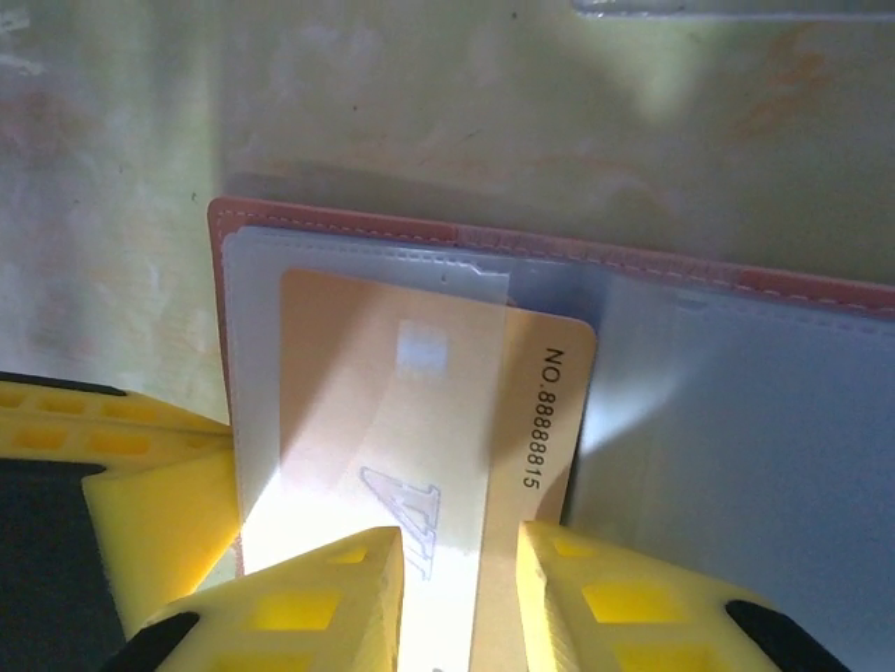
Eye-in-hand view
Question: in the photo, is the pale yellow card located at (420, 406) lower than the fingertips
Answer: No.

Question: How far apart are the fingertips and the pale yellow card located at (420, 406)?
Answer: Estimated at 1.0 inches.

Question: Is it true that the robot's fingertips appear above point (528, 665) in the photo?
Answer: Yes.

